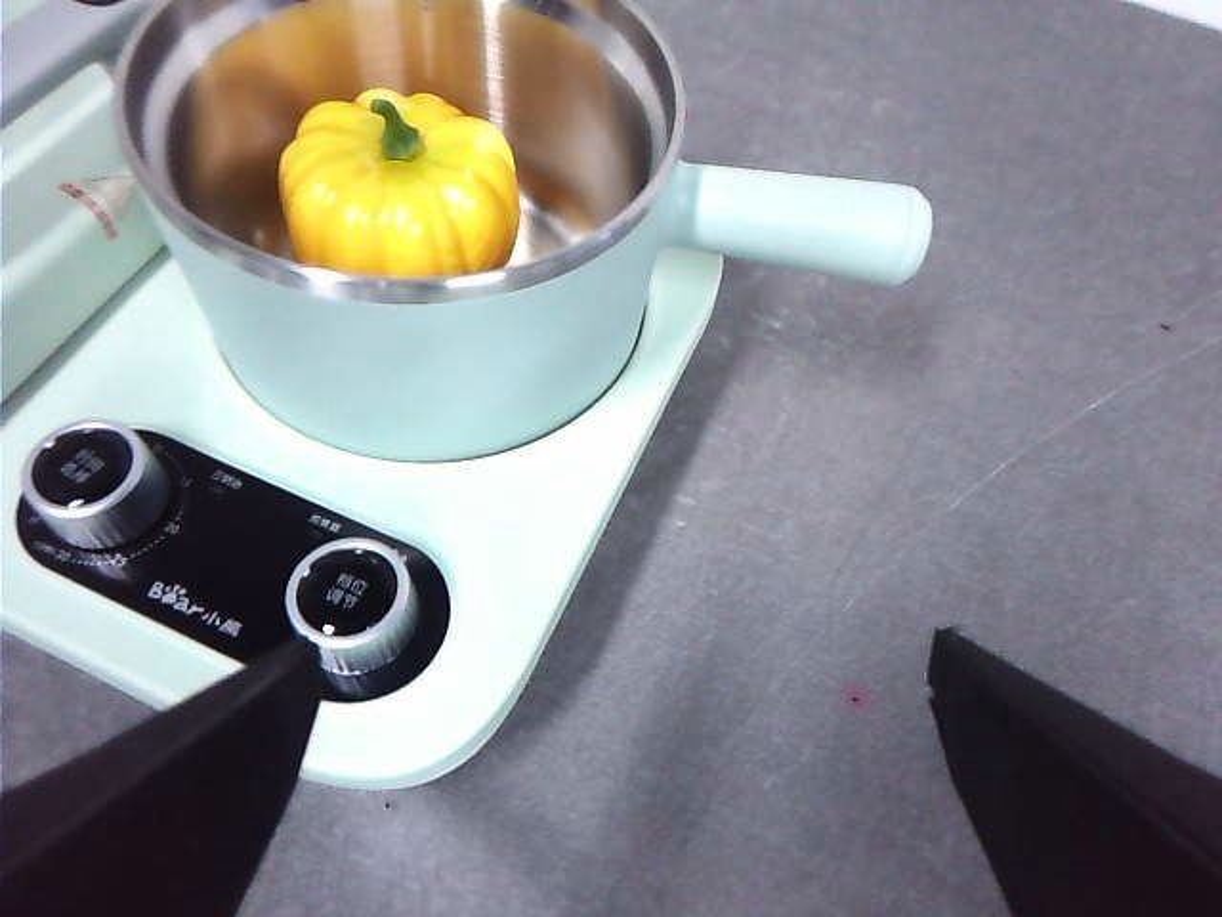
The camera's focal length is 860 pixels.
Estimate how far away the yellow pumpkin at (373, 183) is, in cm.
27.2
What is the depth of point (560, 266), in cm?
22.4
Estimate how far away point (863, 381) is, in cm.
39.3
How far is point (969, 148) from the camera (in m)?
0.489
